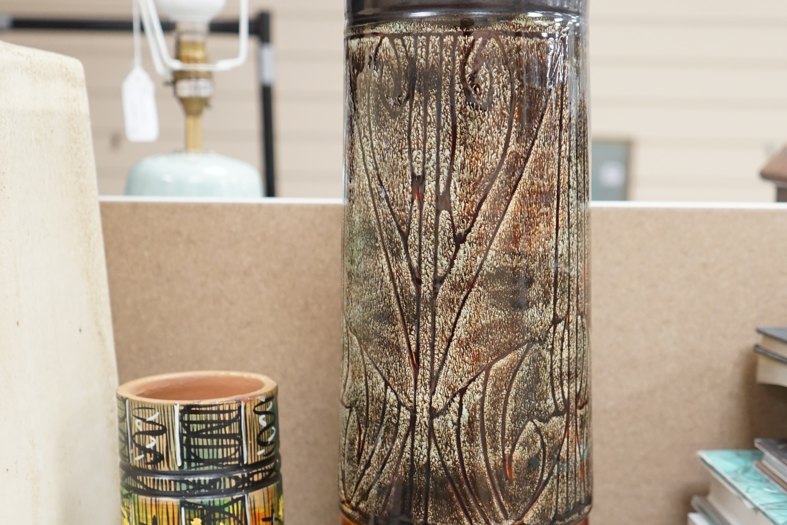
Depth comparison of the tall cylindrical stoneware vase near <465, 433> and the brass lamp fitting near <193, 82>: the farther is the brass lamp fitting.
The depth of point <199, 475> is 0.630 metres.
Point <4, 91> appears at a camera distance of 0.616 metres.
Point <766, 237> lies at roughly 0.786 metres from the camera.
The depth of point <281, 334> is 0.789 metres.
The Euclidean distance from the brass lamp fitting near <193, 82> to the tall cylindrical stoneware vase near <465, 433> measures 0.359 metres.
